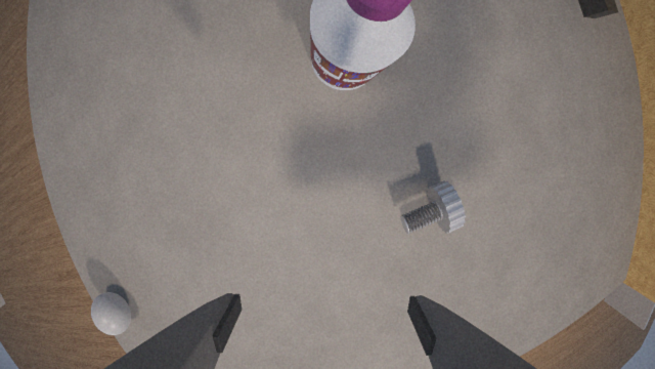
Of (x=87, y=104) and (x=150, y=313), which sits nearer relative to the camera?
(x=87, y=104)

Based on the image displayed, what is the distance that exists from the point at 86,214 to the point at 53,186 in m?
0.075

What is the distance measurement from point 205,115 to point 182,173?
2.48 inches

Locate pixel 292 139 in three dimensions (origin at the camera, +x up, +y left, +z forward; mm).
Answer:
(41, 33, 254)

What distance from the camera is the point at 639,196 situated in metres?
0.302

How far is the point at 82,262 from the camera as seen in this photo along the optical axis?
0.885 feet

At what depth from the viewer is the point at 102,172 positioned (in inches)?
9.77

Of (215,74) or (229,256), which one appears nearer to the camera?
(215,74)

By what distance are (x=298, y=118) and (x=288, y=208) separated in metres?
0.086

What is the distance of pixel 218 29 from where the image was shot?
227 mm

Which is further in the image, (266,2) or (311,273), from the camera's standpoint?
(311,273)

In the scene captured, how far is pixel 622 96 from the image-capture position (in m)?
0.259

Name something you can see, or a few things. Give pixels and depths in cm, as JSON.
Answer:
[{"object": "bottle", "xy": [357, 39], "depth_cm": 12.7}, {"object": "ball", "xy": [111, 314], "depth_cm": 23.8}, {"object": "block", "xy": [590, 11], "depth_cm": 21.6}, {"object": "bolt", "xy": [437, 210], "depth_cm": 24.3}]

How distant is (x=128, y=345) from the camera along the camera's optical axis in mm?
301

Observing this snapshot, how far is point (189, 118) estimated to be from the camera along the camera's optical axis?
0.800 feet

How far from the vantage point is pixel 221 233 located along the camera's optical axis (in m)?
0.269

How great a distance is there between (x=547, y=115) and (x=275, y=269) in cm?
36.6

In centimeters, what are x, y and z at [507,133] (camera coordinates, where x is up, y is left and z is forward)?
(5.6, -19.9, 26.3)
